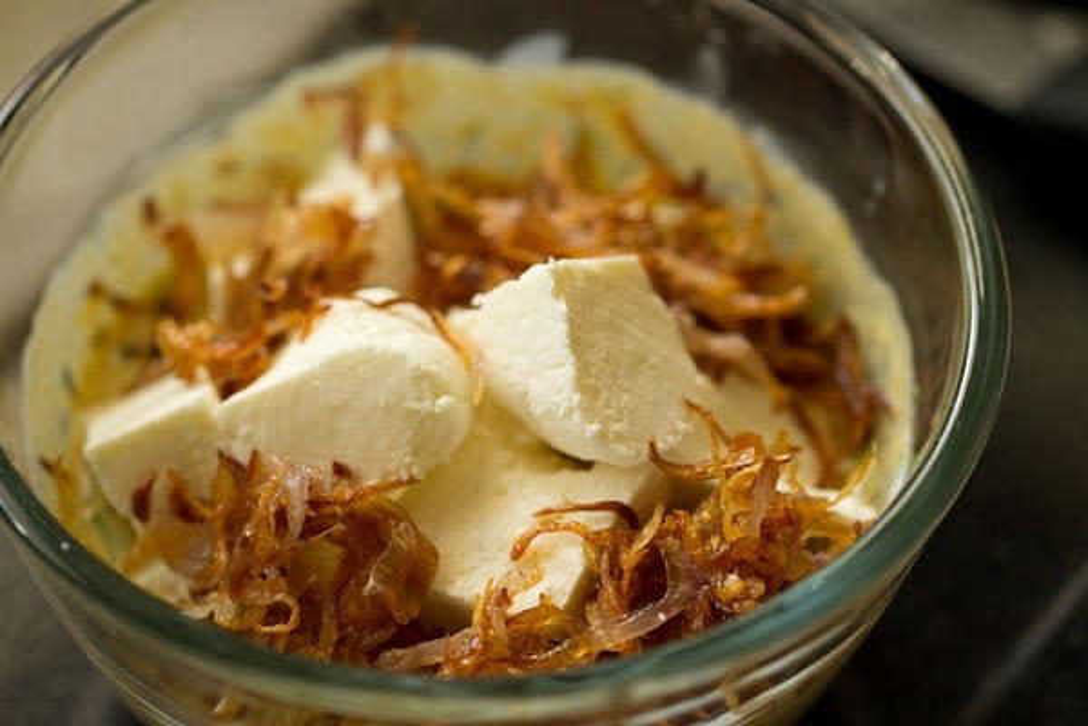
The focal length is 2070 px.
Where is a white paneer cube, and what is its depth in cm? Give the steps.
Location: (508, 510)
Endpoints: (434, 543), (648, 465)
Size in the image = √((648 − 434)² + (543 − 465)²) = 228 px
Actual size ≈ 3.1 cm
Distance = focal length × actual size / size in the image = 2070 × 3.1 / 228 = 28.1 cm
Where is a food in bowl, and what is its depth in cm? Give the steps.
Location: (468, 369)
Endpoints: (26, 376), (903, 369)
Size in the image = √((903 − 26)² + (376 − 369)²) = 877 px
Actual size ≈ 12.5 cm
Distance = focal length × actual size / size in the image = 2070 × 12.5 / 877 = 29.5 cm
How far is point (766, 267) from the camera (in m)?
0.332
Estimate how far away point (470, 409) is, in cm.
28.2
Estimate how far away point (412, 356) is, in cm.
27.7
